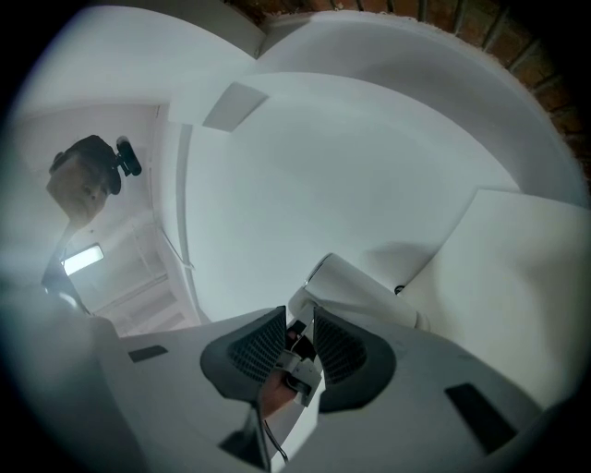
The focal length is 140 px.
Operator: Which of pixel column 241, row 197 and pixel column 379, row 211 is at the front, depth-wise? Reply in plain English.
Robot: Pixel column 379, row 211 is nearer the lens.
Operator: what depth is pixel column 197, row 179 at
Reply in plain English.
Robot: Somewhere near 65.1 centimeters.
Operator: Find the depth of pixel column 353, row 200. Reply in plain English.
Robot: About 33.9 centimeters from the camera.
Operator: Of pixel column 411, row 186 and pixel column 199, row 184, which has the smaller depth? Reply in plain English.
Robot: Closer: pixel column 411, row 186
Operator: What is the Euclidean distance between pixel column 379, row 211 and pixel column 353, row 200? Reply in plain English.
Robot: About 7.3 centimeters, straight-line.
Operator: distance from camera to pixel column 190, row 159? Reply in plain English.
Robot: It's 63.8 centimeters away.
